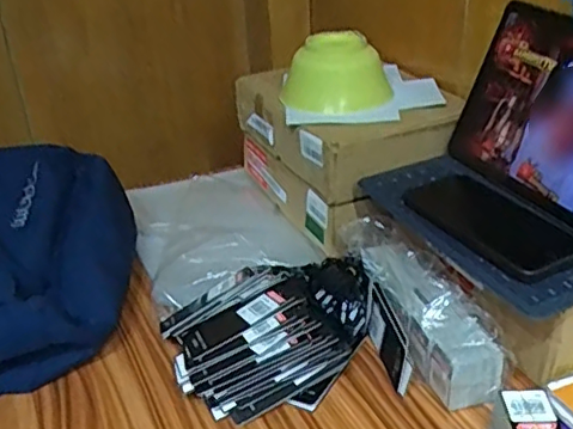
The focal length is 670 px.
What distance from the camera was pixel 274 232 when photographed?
812 millimetres

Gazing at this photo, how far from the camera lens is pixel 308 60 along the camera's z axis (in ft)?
2.648

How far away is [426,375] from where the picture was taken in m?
0.591

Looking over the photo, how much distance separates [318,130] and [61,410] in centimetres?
39.3

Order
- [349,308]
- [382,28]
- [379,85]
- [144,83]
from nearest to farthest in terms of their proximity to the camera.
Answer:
[349,308], [379,85], [382,28], [144,83]

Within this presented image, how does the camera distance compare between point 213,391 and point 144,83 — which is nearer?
point 213,391

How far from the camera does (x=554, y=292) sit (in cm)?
53.3

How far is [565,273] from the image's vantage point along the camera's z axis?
550mm

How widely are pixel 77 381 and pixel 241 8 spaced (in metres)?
0.817

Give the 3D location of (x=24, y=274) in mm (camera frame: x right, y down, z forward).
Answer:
(-227, 52, 588)

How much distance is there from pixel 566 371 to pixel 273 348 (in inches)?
10.21

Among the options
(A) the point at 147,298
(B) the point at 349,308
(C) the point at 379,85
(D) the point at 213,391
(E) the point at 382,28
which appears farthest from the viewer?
(E) the point at 382,28

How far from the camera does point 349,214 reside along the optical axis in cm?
75.4

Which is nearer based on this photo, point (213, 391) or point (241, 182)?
point (213, 391)

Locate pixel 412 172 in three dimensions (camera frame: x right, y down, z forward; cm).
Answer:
(13.7, -4.5, 73.3)

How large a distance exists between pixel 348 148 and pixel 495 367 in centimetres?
27.3

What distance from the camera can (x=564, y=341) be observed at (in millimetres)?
557

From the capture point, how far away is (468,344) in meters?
0.547

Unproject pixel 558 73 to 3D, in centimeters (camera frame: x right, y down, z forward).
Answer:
(25.6, -13.2, 63.8)

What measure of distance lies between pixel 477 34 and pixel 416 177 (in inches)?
7.48

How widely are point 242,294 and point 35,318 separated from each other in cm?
18.9

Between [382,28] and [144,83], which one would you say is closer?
[382,28]

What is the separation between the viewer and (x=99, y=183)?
31.98 inches
